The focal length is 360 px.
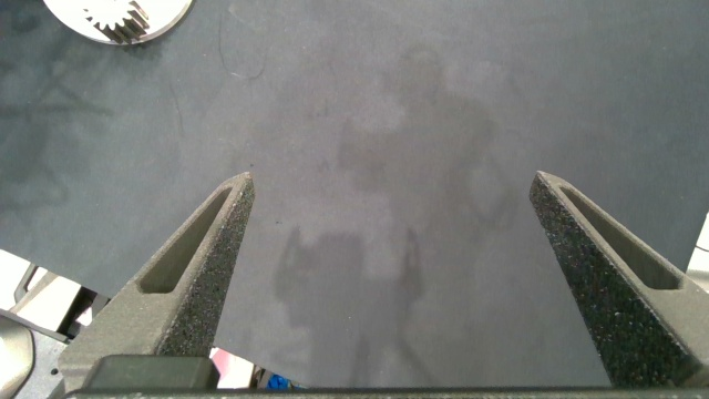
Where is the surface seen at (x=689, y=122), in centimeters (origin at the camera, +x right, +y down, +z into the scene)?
(33.2, -7.8, 36.0)

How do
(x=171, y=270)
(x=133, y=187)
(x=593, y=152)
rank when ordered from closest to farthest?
(x=171, y=270)
(x=133, y=187)
(x=593, y=152)

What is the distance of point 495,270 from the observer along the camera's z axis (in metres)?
0.337

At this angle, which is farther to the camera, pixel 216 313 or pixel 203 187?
pixel 203 187

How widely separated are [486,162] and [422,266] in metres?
0.117

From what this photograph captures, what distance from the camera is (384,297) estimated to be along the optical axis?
32.8 centimetres

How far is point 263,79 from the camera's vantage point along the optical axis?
0.333 m

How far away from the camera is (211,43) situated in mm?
332

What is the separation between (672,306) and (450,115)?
0.291m

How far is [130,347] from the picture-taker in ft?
0.212

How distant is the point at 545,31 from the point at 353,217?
26.6cm

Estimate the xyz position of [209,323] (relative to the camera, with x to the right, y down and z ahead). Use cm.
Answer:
(-3.7, 3.1, 8.9)

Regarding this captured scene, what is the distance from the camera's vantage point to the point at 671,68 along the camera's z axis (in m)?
0.362

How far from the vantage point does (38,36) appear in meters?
0.322

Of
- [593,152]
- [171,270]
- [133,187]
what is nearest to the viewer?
[171,270]

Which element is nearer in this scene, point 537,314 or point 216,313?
point 216,313

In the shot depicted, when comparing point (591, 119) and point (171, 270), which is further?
point (591, 119)

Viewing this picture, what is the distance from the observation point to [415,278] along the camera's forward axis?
13.05 inches

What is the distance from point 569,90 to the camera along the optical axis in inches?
13.90

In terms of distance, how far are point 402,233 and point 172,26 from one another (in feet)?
0.940

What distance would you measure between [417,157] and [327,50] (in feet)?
0.434

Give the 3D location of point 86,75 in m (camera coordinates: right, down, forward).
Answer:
(-0.247, -0.113, 0.323)

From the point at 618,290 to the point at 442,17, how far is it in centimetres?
33.4
